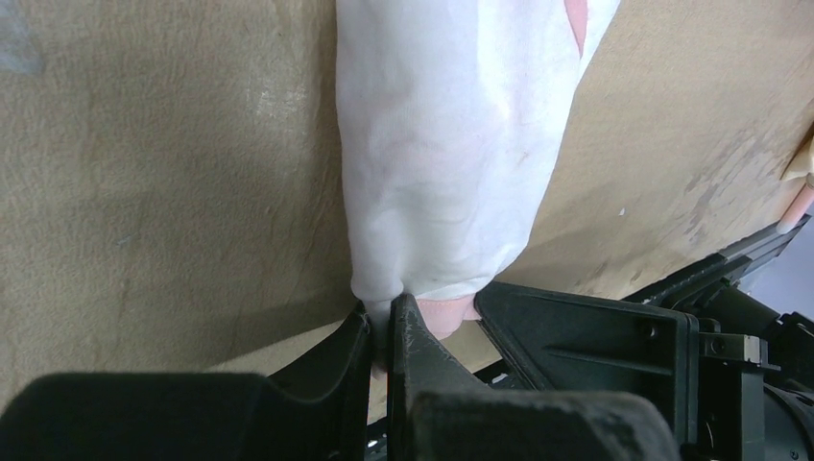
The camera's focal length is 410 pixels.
Project the fingertip-to-fabric near (459, 69) vector onto the approach axis: how long is it? -> About 0.4 inches
What lateral offset separates the fabric near (459, 69) from the gripper's fingertips? -> Right: 0.7 inches
